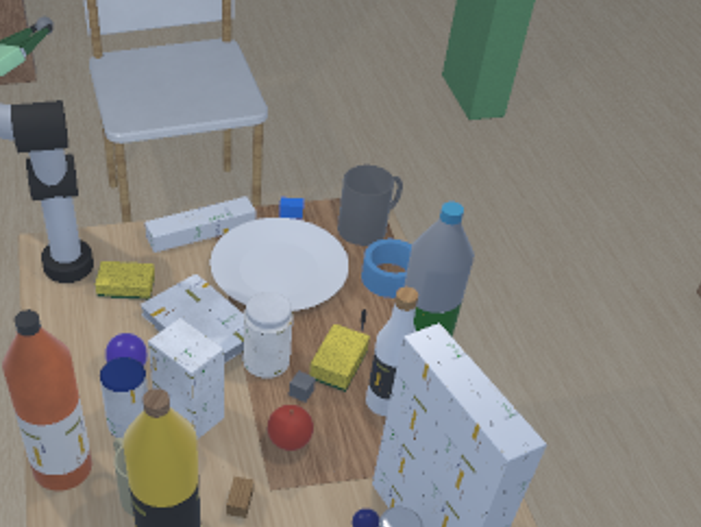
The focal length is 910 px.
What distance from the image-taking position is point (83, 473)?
123.9cm

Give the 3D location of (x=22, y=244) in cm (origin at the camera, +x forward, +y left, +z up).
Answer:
(160.4, 59.9, 3.6)

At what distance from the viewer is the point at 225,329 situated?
4.797 ft

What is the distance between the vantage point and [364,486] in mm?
1295

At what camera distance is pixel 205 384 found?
1262 millimetres

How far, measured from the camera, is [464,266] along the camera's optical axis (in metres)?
1.308

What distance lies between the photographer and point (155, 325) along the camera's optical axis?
1481 millimetres

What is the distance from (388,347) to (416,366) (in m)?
0.220

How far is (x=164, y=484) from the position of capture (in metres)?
1.026

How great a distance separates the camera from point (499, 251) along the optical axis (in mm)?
2844

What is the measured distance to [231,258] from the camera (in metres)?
1.613

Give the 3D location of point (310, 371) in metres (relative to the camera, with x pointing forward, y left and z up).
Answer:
(1.422, 0.066, -0.170)

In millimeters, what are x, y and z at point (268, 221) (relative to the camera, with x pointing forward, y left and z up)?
(1684, 155, 76)
